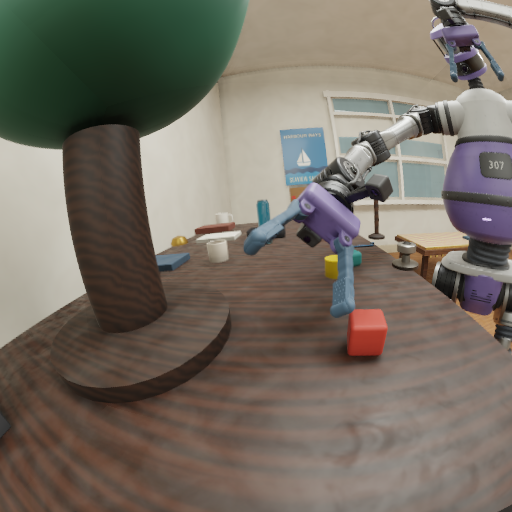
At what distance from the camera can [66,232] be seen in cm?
64.9

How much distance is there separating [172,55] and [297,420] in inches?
15.58

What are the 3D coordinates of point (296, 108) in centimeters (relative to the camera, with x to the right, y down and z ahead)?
(58.2, -212.0, 264.7)

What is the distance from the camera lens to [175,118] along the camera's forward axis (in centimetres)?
32.3

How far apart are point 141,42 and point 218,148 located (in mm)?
2861

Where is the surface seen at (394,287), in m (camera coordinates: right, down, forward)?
(0.259, 0.059, 0.354)

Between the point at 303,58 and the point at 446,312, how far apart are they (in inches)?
138.32

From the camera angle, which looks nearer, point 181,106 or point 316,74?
point 181,106

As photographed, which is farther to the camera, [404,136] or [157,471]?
[404,136]

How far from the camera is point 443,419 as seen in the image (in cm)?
10.1

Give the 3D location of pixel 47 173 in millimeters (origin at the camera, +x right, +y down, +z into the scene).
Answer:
(-792, -314, 528)

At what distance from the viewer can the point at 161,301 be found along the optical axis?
0.964 feet

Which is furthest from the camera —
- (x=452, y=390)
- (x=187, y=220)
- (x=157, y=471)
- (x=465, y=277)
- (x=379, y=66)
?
(x=379, y=66)

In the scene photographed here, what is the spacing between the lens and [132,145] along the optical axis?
0.231m

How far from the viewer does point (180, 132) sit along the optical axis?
1.633 m

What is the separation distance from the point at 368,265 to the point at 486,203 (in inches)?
17.30

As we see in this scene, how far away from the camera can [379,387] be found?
16.4cm

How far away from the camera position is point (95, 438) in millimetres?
116

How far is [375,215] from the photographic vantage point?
71.1 cm

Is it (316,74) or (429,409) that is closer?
(429,409)

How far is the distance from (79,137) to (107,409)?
0.309 meters

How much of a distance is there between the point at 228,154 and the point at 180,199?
1.682 metres

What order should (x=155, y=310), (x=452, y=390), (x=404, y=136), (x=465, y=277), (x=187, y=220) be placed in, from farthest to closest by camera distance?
1. (x=187, y=220)
2. (x=465, y=277)
3. (x=404, y=136)
4. (x=155, y=310)
5. (x=452, y=390)
